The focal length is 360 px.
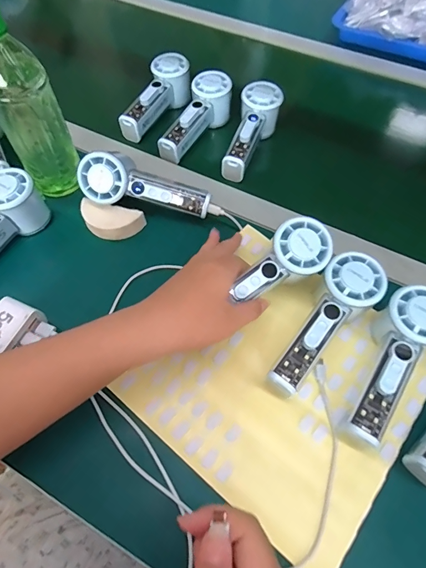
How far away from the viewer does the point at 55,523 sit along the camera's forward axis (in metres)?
0.398

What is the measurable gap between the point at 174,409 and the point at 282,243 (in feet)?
0.617

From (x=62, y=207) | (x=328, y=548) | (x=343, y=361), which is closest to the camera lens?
(x=328, y=548)

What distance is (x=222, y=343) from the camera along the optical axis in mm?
366

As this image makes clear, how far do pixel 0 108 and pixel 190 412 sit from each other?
13.94 inches

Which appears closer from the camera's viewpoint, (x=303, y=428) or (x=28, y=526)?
(x=303, y=428)

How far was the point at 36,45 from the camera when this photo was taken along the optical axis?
1.499 meters

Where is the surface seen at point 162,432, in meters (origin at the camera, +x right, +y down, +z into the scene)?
(-0.046, 0.134, 0.326)

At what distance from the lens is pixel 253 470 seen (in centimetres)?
30.7

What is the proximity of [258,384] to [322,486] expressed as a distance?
98 millimetres

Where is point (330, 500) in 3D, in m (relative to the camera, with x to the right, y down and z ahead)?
(0.097, 0.180, 0.300)

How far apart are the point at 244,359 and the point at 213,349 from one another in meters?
0.032

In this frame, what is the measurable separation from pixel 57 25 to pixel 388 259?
5.588ft

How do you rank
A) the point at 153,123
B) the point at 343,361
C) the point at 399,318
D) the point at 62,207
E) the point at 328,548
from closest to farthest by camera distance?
the point at 328,548 < the point at 399,318 < the point at 343,361 < the point at 62,207 < the point at 153,123

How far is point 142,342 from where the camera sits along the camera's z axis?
0.915ft

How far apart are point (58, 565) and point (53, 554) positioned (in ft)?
0.043

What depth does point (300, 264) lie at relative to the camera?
347 mm

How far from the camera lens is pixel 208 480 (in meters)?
0.304

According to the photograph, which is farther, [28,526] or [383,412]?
[28,526]

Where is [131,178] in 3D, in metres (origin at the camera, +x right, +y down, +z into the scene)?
(-0.095, -0.124, 0.423)

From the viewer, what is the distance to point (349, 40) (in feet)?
2.258

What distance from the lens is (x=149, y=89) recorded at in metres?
0.526
